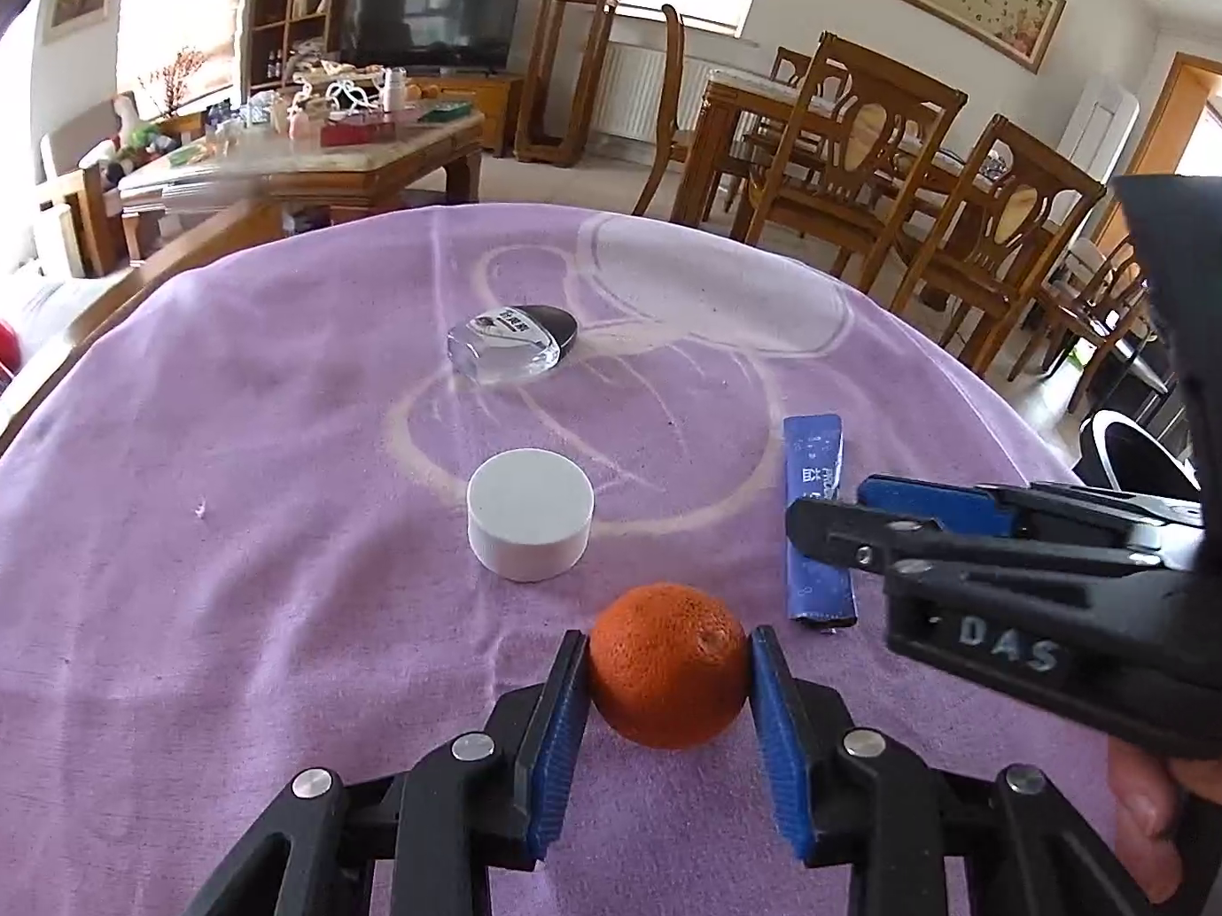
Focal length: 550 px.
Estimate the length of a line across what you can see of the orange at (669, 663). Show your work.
Physical span ~ 3.6 cm
Endpoints: (669, 584), (669, 749)
Span in the image = 749 - 584 = 165 px
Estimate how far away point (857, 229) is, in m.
1.474
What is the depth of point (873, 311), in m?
0.298
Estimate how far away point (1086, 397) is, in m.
2.324
